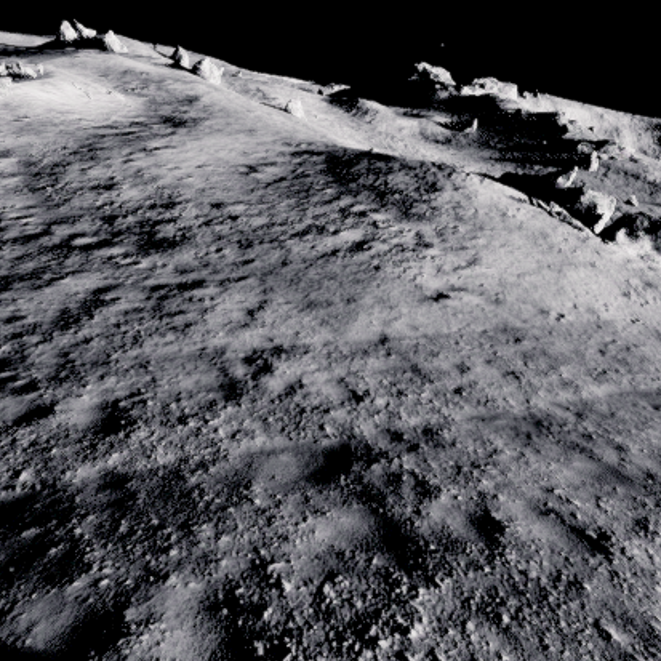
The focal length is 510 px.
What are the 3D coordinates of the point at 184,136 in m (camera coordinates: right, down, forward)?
(-9.99, -12.89, 35.47)

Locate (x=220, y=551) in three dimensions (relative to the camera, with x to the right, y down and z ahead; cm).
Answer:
(-99, 199, 431)

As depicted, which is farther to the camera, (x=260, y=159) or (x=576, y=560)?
(x=260, y=159)

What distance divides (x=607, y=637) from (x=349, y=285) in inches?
476

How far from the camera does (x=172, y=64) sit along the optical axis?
73.7 meters

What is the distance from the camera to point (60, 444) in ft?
19.3

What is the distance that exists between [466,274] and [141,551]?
16.4 m

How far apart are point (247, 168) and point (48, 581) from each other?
28626mm

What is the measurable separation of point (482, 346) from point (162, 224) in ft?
41.6

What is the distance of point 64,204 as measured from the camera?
19.8 meters

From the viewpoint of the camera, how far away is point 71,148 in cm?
2817

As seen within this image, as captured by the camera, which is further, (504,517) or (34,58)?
(34,58)

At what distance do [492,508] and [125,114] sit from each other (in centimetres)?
4213

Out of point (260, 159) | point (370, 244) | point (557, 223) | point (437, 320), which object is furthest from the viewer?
point (260, 159)

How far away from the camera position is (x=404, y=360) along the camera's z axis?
1104 centimetres

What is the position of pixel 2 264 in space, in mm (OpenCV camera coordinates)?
(-8791, -1770, 13004)

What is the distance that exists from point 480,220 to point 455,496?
22.2m

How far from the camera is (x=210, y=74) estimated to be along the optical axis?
72.5m

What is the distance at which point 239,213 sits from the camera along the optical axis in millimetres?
22153

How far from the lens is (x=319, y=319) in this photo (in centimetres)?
1272

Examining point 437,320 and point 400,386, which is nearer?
point 400,386

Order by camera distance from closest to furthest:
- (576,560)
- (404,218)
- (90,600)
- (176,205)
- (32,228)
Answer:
1. (90,600)
2. (576,560)
3. (32,228)
4. (176,205)
5. (404,218)

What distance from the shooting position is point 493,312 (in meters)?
15.7
